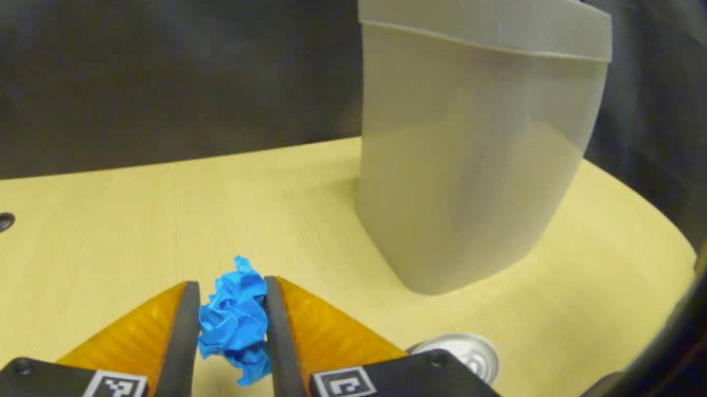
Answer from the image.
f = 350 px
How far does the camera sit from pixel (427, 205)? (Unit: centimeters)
I'd say 29 cm.
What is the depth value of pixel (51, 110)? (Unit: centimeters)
It's 35 cm away.
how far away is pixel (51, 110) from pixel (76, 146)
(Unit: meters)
My estimate is 0.08 m.
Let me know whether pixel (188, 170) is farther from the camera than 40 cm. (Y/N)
Y
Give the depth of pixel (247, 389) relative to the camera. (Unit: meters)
I'd estimate 0.23 m.
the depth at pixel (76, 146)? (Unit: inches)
16 in, roughly.
